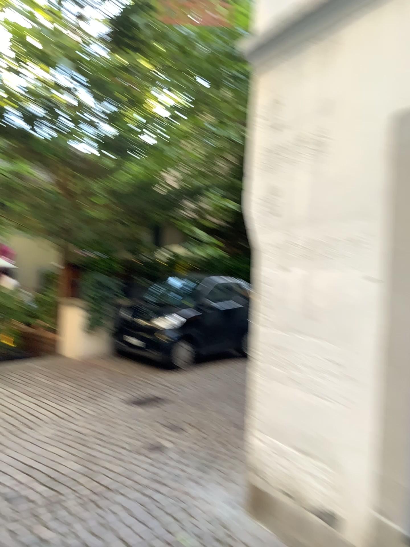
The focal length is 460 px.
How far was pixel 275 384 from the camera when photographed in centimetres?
256

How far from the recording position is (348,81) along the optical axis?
7.31 feet

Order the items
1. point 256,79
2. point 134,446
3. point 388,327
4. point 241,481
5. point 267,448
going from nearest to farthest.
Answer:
point 388,327 < point 267,448 < point 256,79 < point 241,481 < point 134,446

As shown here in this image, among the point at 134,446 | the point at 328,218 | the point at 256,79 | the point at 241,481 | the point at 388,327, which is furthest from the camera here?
the point at 134,446

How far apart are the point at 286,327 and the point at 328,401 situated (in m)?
0.46

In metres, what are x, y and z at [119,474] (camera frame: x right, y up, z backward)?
(-0.60, -1.46, -3.23)

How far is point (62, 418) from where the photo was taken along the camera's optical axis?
175 inches

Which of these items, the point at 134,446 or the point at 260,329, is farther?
the point at 134,446

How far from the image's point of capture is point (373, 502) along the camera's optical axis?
1.99m

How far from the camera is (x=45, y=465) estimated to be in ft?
11.0

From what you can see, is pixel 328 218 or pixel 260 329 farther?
pixel 260 329

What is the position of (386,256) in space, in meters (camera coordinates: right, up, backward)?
(0.79, 0.05, -1.97)

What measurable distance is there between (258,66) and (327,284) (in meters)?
1.46

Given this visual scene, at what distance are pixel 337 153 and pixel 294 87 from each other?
551 millimetres

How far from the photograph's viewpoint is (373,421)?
1995 millimetres

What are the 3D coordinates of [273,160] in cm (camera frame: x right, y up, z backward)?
(41, 63, -268)

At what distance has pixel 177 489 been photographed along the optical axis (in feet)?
9.88

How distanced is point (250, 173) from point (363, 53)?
944 millimetres

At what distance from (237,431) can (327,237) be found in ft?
8.64

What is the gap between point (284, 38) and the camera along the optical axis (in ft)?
8.65

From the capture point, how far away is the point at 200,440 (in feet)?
13.1

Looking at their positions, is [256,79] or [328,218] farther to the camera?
[256,79]

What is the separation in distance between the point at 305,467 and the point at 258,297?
3.11 feet
